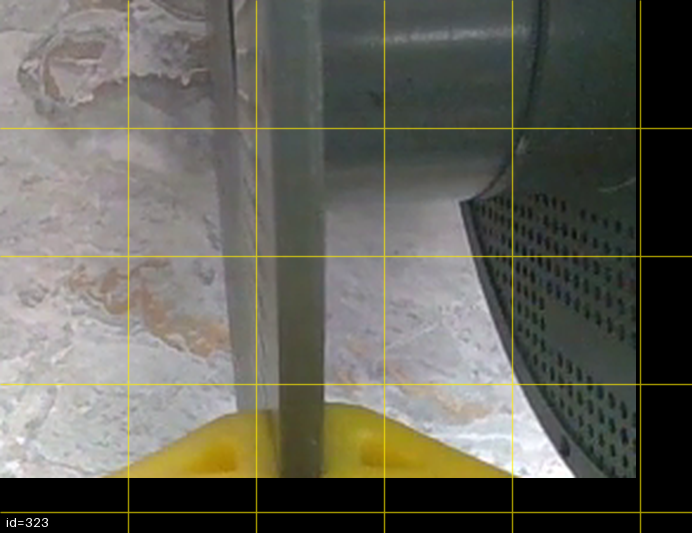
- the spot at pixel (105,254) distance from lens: 10.1 inches
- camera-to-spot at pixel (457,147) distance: 5.1 inches
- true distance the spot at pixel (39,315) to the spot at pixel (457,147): 6.4 inches
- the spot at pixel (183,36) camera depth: 9.9 inches
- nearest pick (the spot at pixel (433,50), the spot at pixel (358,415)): The spot at pixel (358,415)
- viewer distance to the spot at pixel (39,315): 10.1 inches
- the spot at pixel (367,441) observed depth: 3.4 inches
